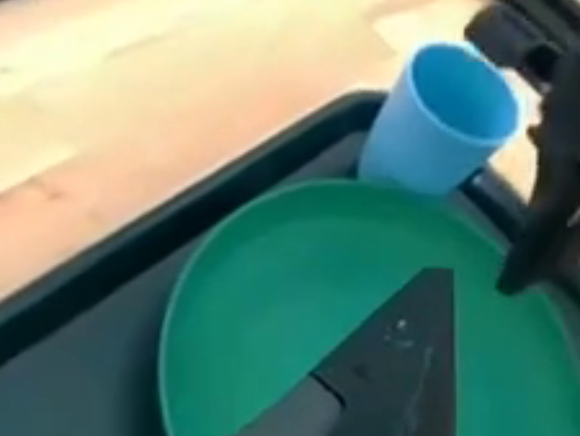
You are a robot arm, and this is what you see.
Which has the larger distance to the camera, point (91,42) or point (202,287)? -> Point (91,42)
whats closer to the camera point (511,145) or point (228,272) -> Point (228,272)
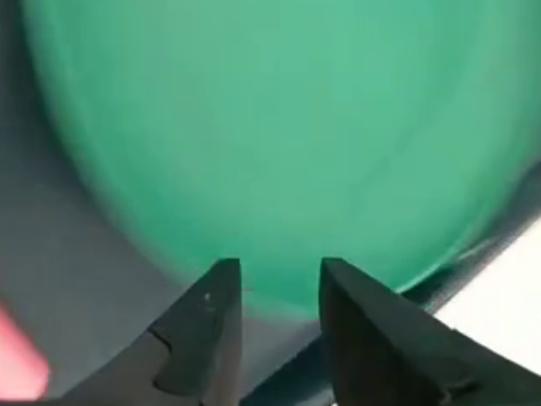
Which has the larger distance to the camera, point (488,238) or point (249,266)? -> Point (488,238)
whats closer to the camera point (43,146) or point (309,175) -> Point (43,146)
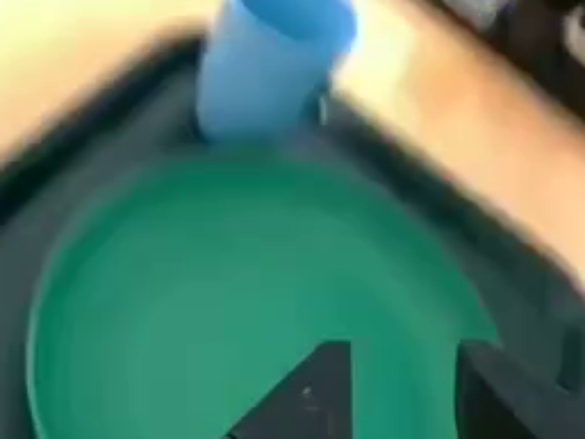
Which has the larger distance to the camera, point (196,180) or point (499,365)? -> Point (196,180)
whats closer to the camera point (153,371) or point (545,433) -> Point (545,433)
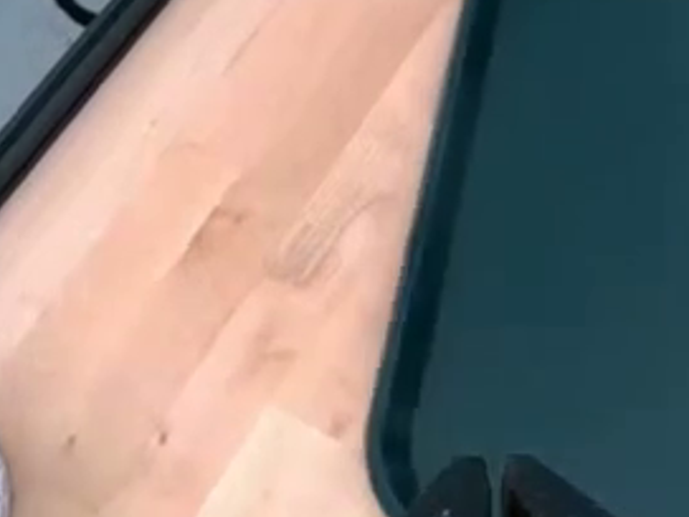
Which has the larger distance to the camera, point (393,1) or point (563,335)? -> Point (393,1)
whats closer to the camera point (94,242) or point (388,482) -> Point (388,482)
